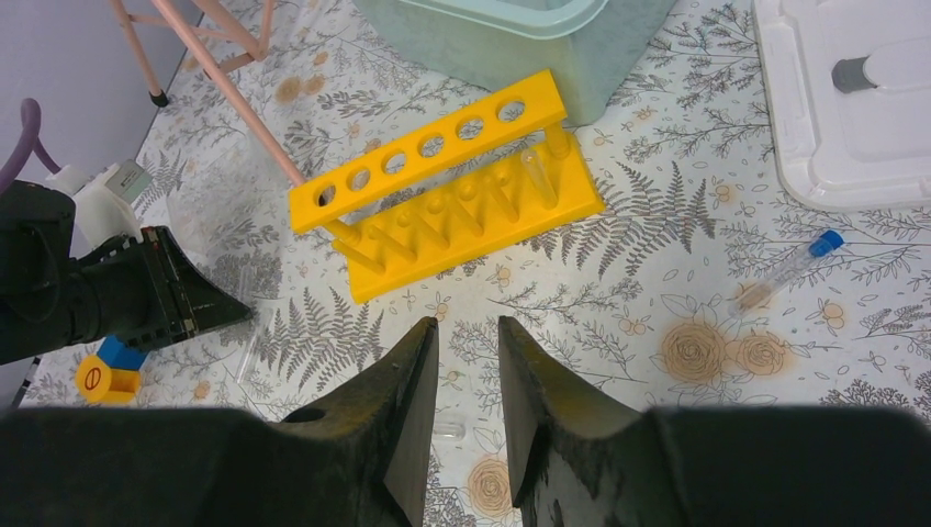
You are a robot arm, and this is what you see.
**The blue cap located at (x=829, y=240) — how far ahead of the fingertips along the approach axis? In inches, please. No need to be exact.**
5

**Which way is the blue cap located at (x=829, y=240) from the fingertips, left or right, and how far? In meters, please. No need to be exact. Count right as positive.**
0.24

